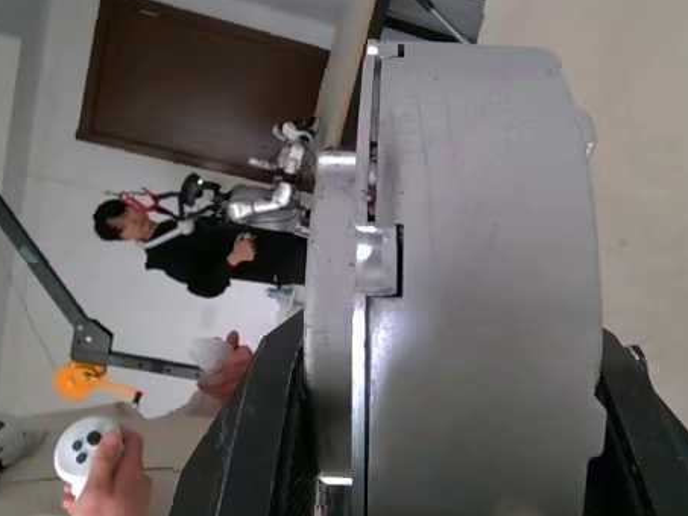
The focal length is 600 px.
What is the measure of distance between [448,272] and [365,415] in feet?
0.06

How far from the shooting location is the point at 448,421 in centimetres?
6.6

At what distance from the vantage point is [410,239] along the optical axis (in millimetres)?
69

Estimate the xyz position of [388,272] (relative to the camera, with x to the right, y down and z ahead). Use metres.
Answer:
(0.005, 0.001, 0.067)

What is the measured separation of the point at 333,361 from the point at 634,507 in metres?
0.04

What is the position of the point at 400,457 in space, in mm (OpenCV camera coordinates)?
(6, 22, 68)

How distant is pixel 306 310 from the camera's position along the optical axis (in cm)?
7.8

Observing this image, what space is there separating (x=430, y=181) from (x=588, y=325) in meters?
0.03

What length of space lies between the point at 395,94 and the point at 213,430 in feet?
0.16

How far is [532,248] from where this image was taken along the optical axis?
0.07 m

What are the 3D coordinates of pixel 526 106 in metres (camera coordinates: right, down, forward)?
(0.024, -0.020, 0.076)

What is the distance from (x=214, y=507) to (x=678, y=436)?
5.2cm

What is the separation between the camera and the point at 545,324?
67mm

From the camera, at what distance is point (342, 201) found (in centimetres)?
8.0

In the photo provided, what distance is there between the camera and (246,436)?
69 millimetres

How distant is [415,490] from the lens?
0.07 metres

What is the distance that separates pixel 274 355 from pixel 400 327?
2.3cm

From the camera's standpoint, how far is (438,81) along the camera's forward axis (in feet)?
0.27
